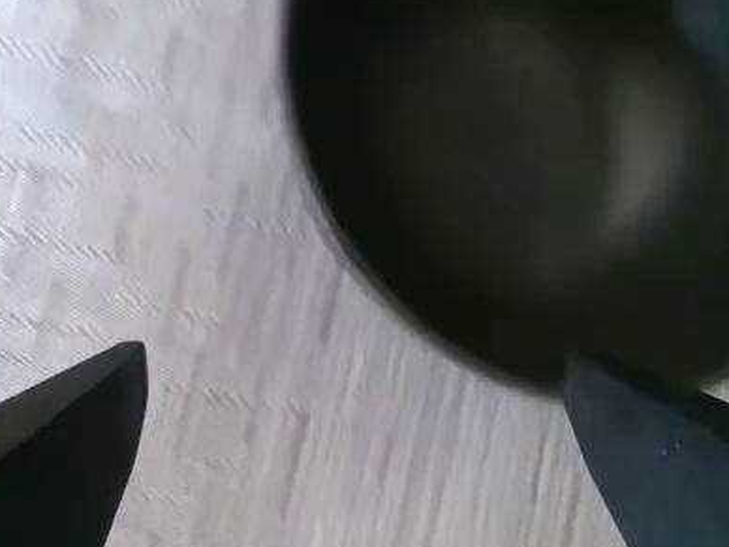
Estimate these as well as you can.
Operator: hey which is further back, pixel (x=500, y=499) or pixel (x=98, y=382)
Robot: Pixel (x=500, y=499)
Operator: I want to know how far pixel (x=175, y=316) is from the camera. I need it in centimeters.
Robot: Roughly 18 centimetres
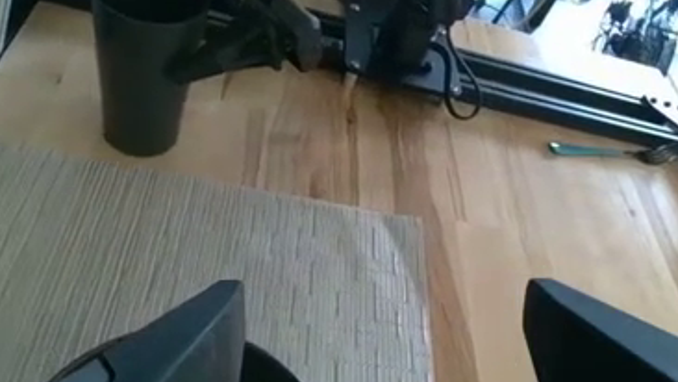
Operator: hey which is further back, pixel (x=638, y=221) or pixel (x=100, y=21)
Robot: Pixel (x=638, y=221)
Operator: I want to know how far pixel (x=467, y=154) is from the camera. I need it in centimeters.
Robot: Roughly 60 centimetres
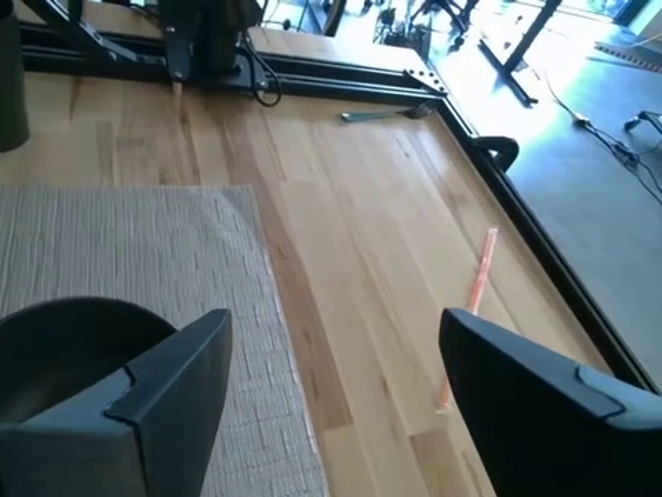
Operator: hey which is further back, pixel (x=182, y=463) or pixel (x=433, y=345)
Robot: Pixel (x=433, y=345)
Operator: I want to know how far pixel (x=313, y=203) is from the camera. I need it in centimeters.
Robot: Roughly 52 centimetres
